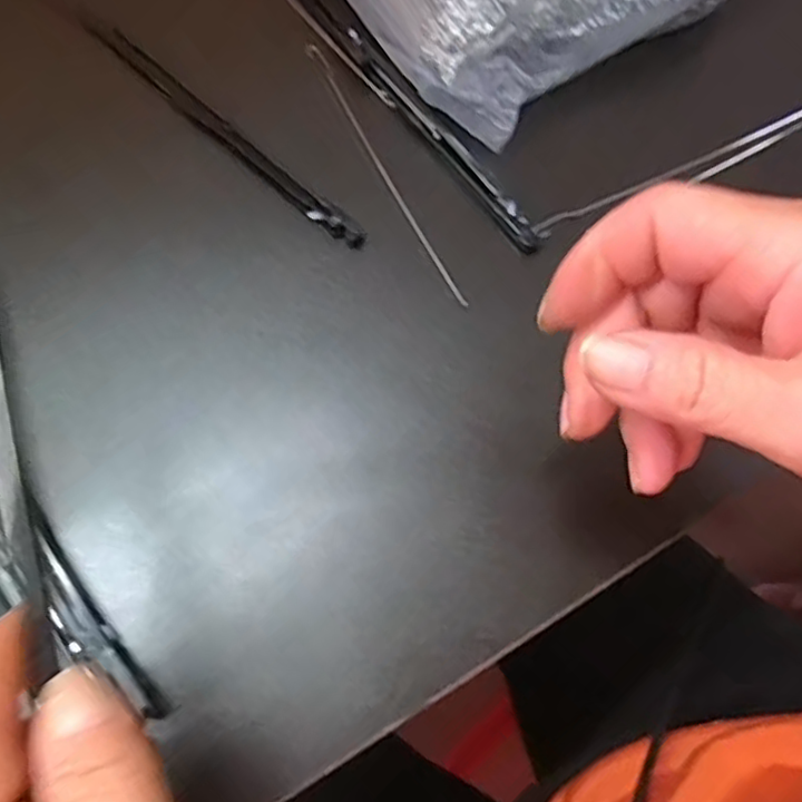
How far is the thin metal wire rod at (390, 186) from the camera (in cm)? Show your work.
Edges: (308, 42), (465, 309)
True span ≈ 14.4 cm
Span in pixels = √((465 - 308)² + (309 - 42)²) = 310 px
Focal length ≈ 720 px
Distance from the camera = focal length · true span / span in pixels = 720 · 14.4 / 310 = 33.4 cm
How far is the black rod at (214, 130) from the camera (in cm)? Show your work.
Edges: (89, 24), (363, 245)
True span ≈ 16.6 cm
Span in pixels = √((363 - 89)² + (245 - 24)²) = 352 px
Distance from the camera = focal length · true span / span in pixels = 720 · 16.6 / 352 = 34.0 cm
